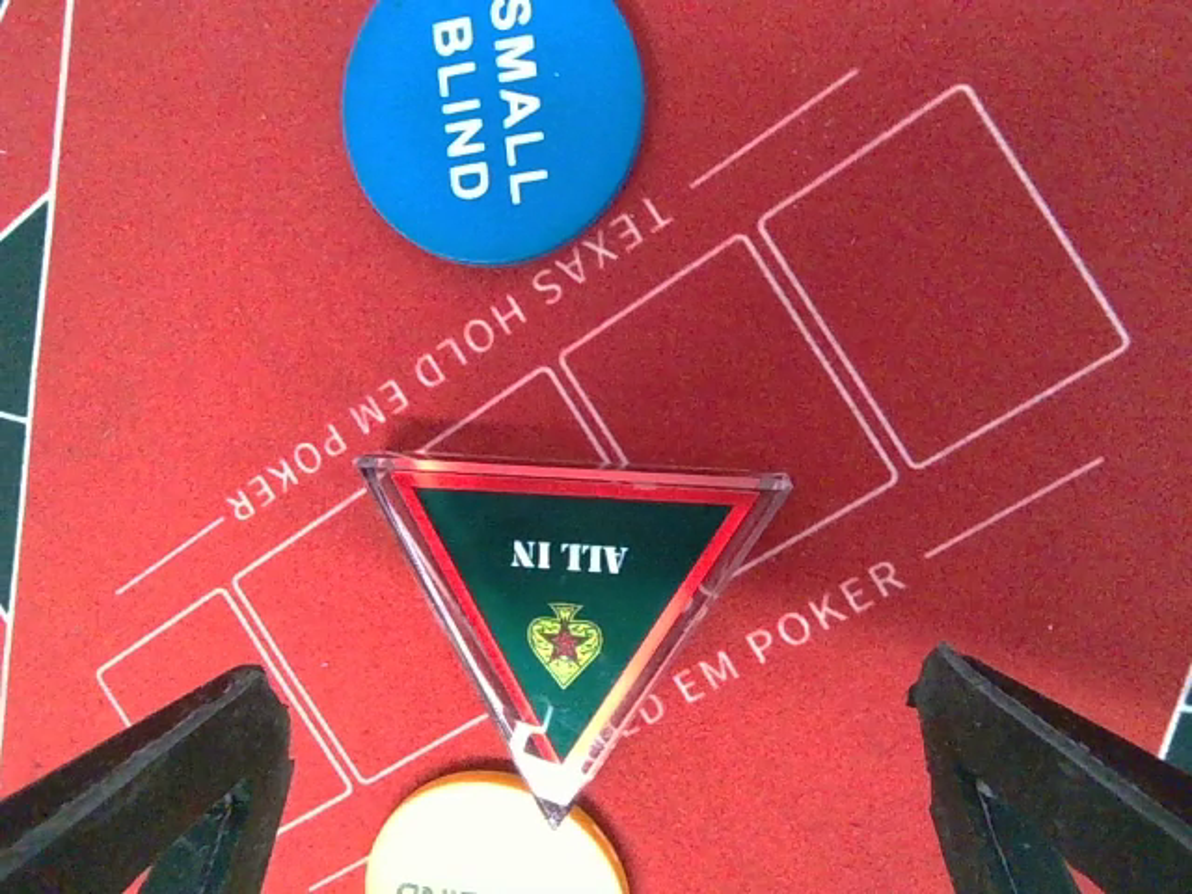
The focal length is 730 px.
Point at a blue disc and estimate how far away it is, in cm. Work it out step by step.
Pixel: (494, 112)
Endpoints: (345, 133), (641, 133)
Apparent size = 641 − 345 = 296 px
Real size ≈ 4.8 cm
Distance = focal length × real size / apparent size = 730 × 4.8 / 296 = 11.8 cm
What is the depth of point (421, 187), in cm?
11.6
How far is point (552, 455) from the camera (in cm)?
12.1
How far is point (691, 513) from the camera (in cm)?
11.4
